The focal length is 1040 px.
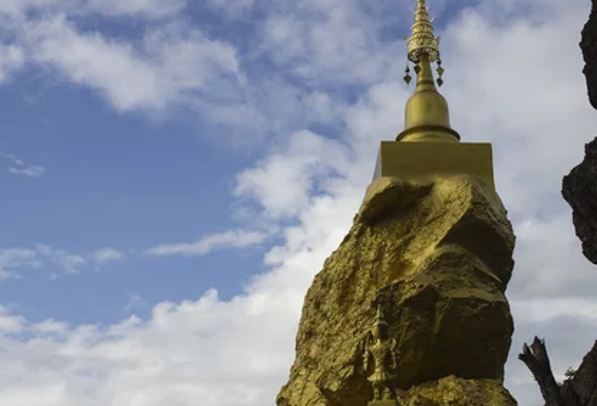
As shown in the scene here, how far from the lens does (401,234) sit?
77.4 ft

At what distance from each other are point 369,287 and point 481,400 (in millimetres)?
3993

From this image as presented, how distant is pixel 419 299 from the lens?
71.1 feet

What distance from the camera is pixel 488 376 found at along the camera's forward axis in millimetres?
22347

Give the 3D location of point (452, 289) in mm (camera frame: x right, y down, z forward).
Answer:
(3216, 1794, 21818)

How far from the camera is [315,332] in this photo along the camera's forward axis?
81.9ft

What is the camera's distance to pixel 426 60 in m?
27.3

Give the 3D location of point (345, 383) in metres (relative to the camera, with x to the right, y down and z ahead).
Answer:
(1.01, 3.91, 22.61)

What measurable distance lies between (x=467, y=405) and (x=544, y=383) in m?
11.8

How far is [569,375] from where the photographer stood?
53.1 ft

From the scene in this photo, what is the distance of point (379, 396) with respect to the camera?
20560 mm

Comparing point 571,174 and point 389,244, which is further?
point 389,244

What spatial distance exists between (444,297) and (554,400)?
12365mm

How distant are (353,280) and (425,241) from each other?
211 centimetres

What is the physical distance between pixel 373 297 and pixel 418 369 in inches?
70.6

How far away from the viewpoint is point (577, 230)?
14223mm

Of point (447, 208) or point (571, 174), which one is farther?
point (447, 208)

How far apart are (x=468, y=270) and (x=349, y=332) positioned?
10.1ft

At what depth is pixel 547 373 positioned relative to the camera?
9168mm

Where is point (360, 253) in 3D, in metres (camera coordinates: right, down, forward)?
(1.44, 1.16, 24.07)

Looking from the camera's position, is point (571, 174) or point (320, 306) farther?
point (320, 306)
